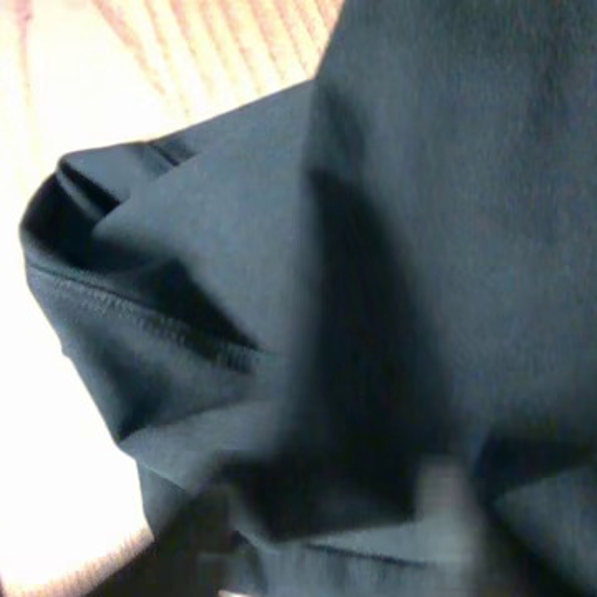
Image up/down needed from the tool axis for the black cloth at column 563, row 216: Up
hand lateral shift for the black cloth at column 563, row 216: Right: 4.1 cm
